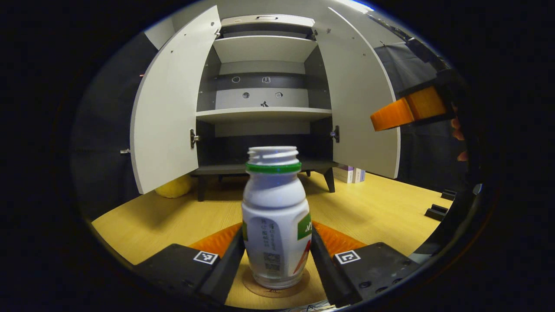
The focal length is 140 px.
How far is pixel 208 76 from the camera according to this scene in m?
0.46

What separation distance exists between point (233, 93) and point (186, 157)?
19.52 inches

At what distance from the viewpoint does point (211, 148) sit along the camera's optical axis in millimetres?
559

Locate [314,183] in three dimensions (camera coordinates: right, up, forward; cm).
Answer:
(16.8, -12.9, 60.6)

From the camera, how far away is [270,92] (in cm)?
66.5

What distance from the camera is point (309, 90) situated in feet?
2.14

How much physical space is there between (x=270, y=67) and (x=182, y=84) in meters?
0.57

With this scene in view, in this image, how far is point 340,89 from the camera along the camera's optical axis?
1.192 feet

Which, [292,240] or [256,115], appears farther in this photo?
[256,115]

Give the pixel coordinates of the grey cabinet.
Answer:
(264, 113)

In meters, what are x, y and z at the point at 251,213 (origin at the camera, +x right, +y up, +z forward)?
(-0.018, -0.043, 0.087)

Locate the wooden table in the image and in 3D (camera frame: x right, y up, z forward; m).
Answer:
(373, 208), at (0.301, -0.179, 0.333)

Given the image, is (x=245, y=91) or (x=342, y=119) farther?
(x=245, y=91)

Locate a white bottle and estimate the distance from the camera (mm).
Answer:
[275, 225], 81 mm

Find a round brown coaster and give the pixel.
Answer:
(260, 289)

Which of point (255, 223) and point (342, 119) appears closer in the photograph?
point (255, 223)

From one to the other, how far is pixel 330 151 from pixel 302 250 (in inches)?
17.32

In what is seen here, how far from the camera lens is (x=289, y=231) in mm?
83

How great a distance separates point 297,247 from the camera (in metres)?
0.09

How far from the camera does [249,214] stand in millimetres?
88

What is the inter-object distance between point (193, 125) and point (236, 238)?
39.4 centimetres
